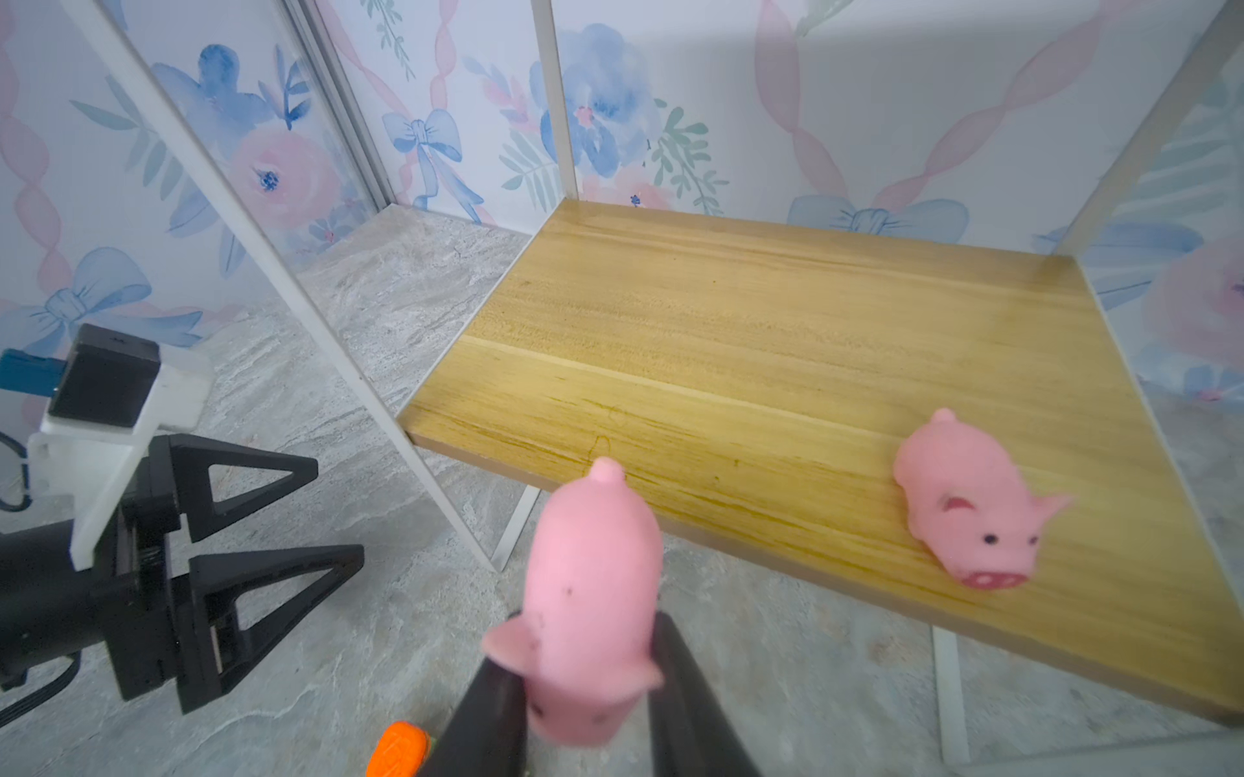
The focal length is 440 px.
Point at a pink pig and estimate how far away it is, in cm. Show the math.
Pixel: (978, 516)
Endpoints: (933, 553), (1008, 455)
Apparent size = √((1008 - 933)² + (553 - 455)²) = 123 px
Physical size ≈ 3.6 cm
Depth = focal length · physical size / apparent size = 440 · 3.6 / 123 = 12.9 cm
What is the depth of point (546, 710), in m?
0.079
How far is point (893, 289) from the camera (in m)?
0.220
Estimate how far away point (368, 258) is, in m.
0.604
